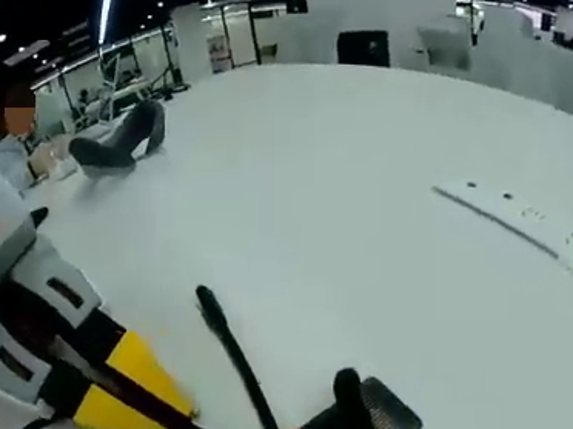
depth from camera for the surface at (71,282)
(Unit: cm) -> 14.4cm
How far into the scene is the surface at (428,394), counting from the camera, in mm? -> 119mm
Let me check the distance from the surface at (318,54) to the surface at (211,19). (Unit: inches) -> 144.7in
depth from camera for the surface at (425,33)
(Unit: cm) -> 204.9cm
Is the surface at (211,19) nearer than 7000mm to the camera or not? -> Yep
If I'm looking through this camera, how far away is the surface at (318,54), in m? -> 2.993m
